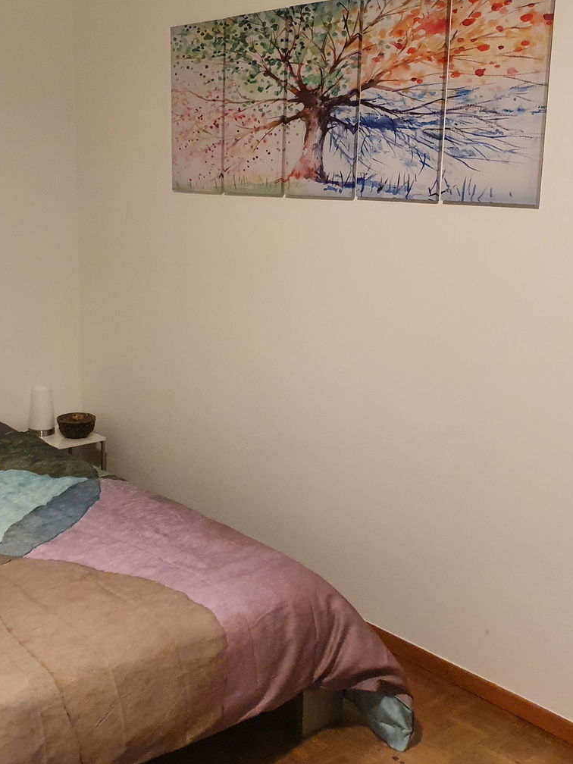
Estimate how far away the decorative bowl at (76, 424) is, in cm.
413.0
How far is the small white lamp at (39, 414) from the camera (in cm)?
416.0
